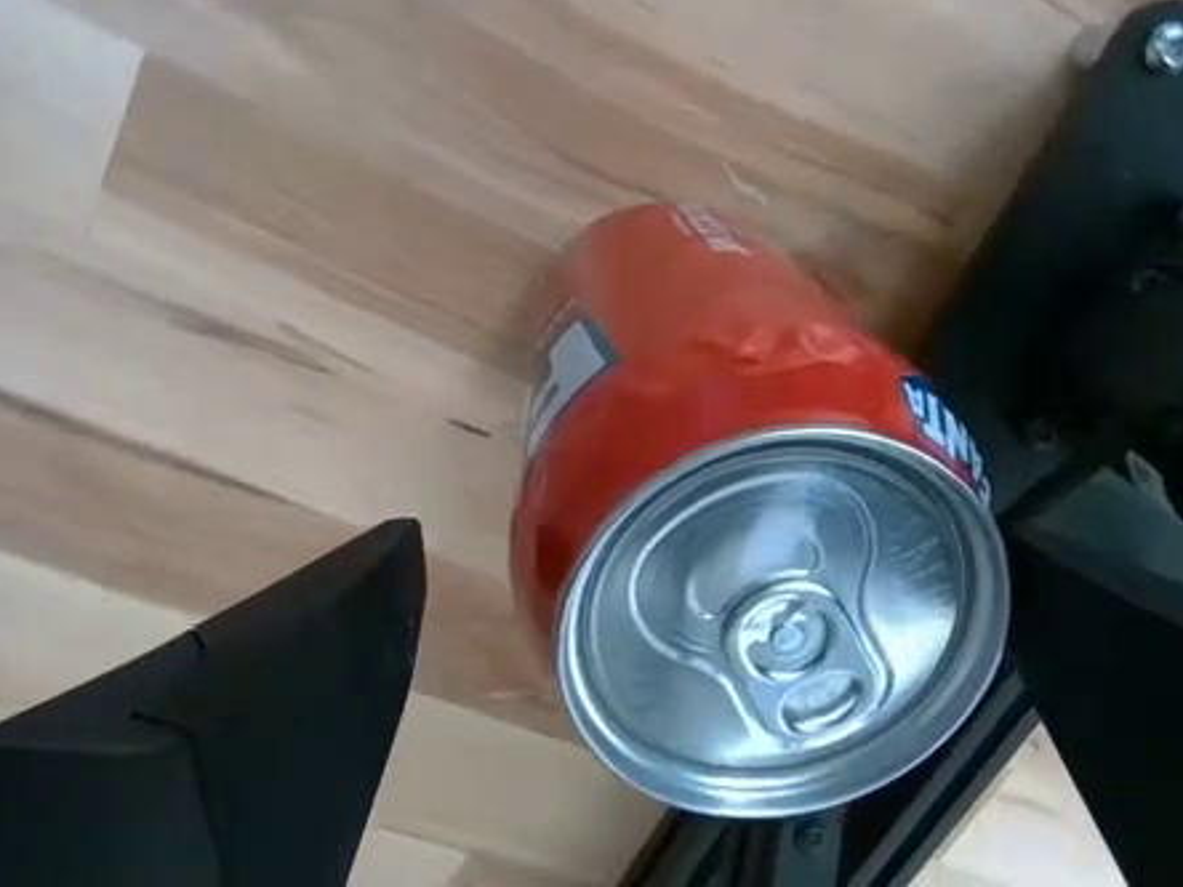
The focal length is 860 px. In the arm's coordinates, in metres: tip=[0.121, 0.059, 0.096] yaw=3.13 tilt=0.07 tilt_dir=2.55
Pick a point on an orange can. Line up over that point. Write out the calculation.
Orange can: at (752, 555)
Going straight down, the gripper lands at: (734, 553)
Offset right in the picture ≈ 0.001 m
Offset up in the picture ≈ 0.003 m
Picture right, in the arm's axes = (cos(yaw), sin(yaw)) = (cos(3.13), sin(3.13)) = (-1.000, 0.012)
Picture up, in the arm's axes = (-sin(yaw), cos(yaw)) = (-0.012, -1.000)
Move = offset right × picture right + offset up × picture up = 0.001 × (-1.000, 0.012) + 0.003 × (-0.012, -1.000) = (-0.001, -0.003) m
Goal = tip + move = (0.121, 0.059) + (-0.001, -0.003) = (0.120, 0.056) m
Length of the move = √((-0.001)² + (-0.003)²) = 0.003 m
Lined up before moving (within 0.02 m)? 0.003 < 0.02, so yes
